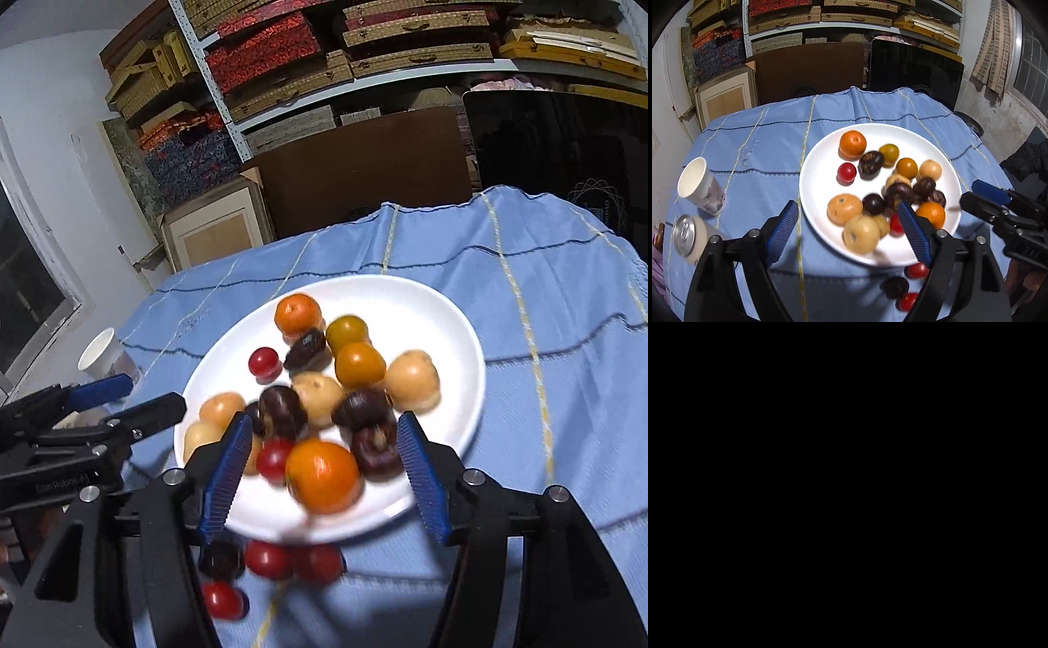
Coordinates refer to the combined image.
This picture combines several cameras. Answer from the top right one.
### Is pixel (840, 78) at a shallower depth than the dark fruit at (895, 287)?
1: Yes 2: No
2

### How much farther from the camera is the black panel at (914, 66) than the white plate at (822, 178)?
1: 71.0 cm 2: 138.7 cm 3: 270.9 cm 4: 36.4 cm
1

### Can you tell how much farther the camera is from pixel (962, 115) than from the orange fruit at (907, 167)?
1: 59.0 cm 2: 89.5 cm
2

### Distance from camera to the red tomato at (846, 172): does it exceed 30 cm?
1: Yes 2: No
2

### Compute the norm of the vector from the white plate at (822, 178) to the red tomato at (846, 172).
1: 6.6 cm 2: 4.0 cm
2

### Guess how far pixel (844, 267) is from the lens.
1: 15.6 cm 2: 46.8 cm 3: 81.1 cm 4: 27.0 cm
1

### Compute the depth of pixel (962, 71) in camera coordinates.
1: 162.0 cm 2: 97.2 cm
2

